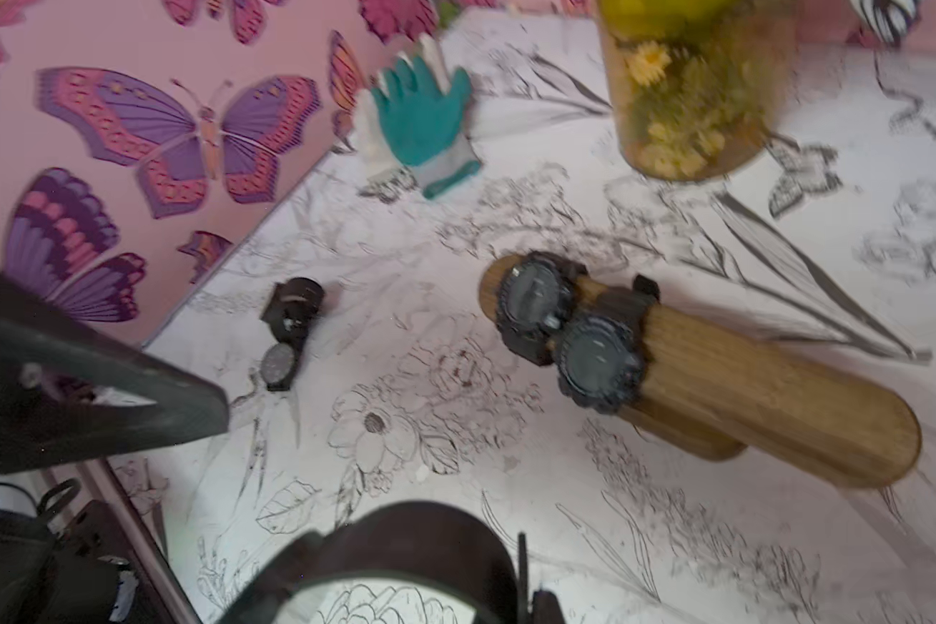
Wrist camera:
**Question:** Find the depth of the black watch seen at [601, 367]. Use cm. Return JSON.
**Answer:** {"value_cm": 27.3}

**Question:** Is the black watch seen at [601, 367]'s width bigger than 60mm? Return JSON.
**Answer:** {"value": false}

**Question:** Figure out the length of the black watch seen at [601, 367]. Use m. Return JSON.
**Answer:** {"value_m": 0.066}

